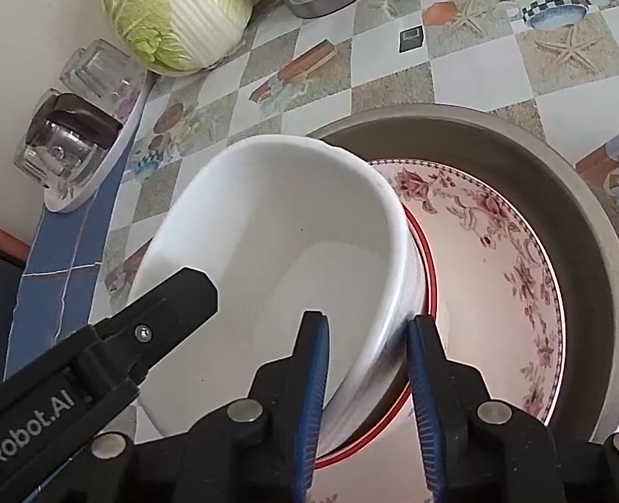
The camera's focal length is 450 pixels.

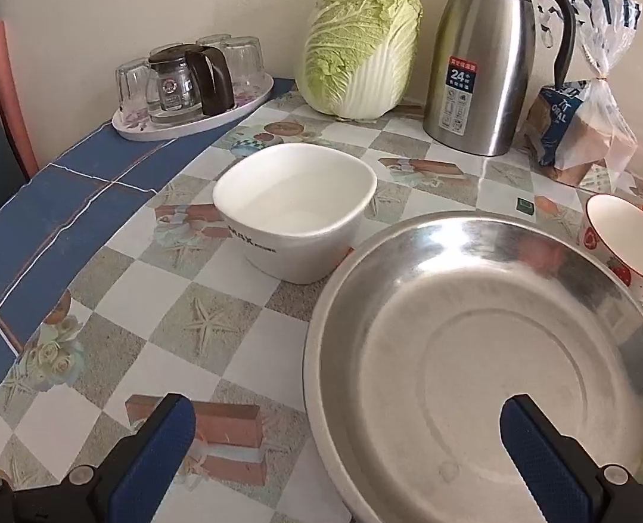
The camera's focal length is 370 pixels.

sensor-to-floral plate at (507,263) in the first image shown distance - 18.3cm
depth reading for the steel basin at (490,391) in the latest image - 18.2cm
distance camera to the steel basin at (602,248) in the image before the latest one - 14.3cm
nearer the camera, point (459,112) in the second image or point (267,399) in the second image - point (267,399) in the second image
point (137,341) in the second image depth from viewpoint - 24.0cm
